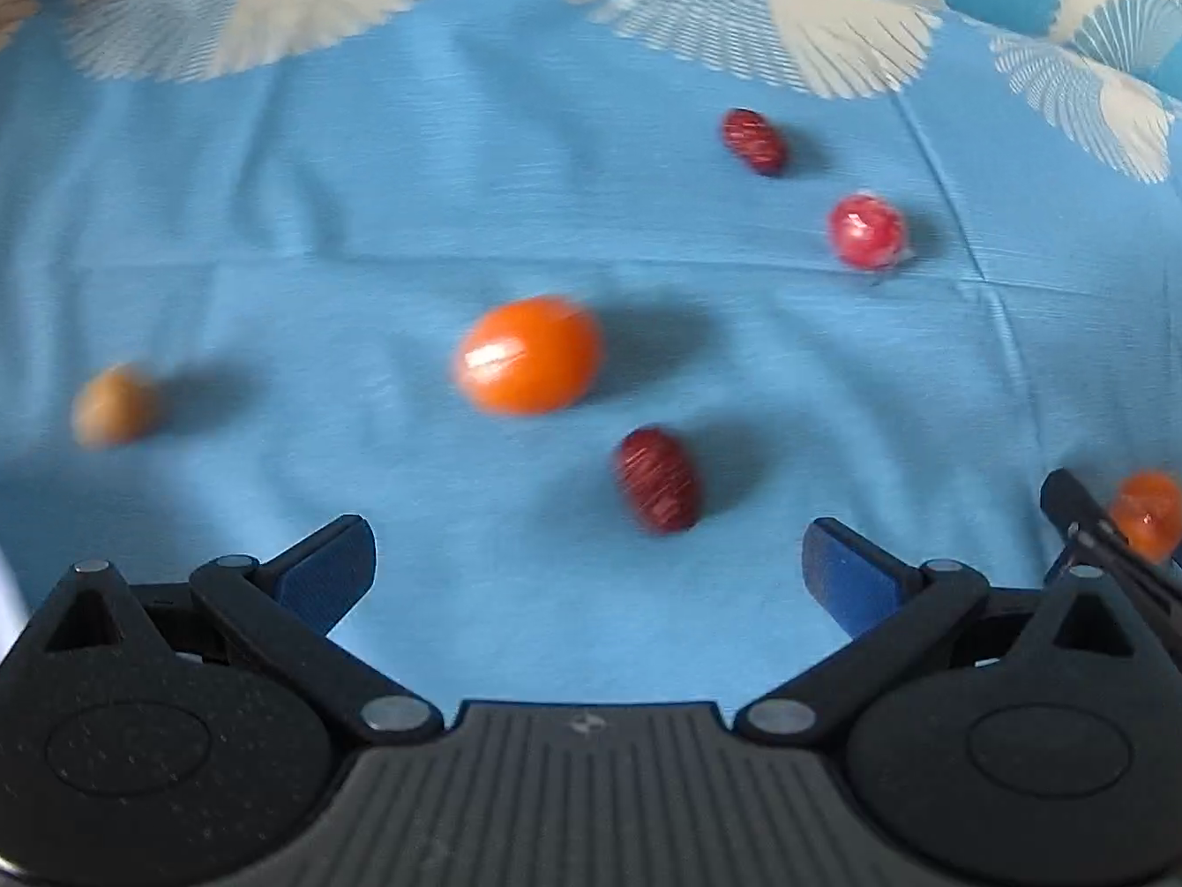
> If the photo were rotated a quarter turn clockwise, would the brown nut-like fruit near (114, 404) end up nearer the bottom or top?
top
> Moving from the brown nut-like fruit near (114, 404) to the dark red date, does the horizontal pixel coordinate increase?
yes
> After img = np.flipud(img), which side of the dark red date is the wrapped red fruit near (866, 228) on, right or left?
right
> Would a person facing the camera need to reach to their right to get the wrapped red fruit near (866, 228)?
no
